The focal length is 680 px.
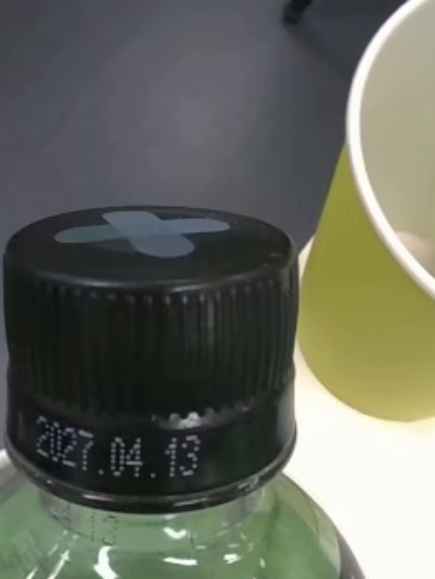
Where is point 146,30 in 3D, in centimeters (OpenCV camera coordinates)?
(-16.4, -57.3, 162.1)

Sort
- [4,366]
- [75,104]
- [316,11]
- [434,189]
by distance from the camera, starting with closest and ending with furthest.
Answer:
[434,189], [4,366], [75,104], [316,11]

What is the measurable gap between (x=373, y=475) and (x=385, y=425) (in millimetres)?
40

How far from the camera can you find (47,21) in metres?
1.603

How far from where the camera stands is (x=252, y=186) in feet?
4.882

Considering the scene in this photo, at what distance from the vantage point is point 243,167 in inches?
59.20

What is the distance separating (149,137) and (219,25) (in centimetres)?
33.9

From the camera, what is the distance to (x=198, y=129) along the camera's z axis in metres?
1.529

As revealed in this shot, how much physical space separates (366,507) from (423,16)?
313mm

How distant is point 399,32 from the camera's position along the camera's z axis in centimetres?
36.4

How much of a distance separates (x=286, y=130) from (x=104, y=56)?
435mm

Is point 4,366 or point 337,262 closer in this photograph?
point 337,262

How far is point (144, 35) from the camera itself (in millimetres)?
1614

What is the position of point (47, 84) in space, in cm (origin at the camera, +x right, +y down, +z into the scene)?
(-37.1, -44.1, 153.4)

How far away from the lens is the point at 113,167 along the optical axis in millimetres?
1467

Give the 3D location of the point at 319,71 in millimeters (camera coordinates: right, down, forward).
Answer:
(222, -474, 1628)

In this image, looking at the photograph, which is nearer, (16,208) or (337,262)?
(337,262)

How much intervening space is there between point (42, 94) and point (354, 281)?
4.282 ft

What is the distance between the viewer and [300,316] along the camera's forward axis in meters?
0.511

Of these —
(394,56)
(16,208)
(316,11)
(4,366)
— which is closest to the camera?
(394,56)

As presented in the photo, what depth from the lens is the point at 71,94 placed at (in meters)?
1.530

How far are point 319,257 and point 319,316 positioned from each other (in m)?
0.049
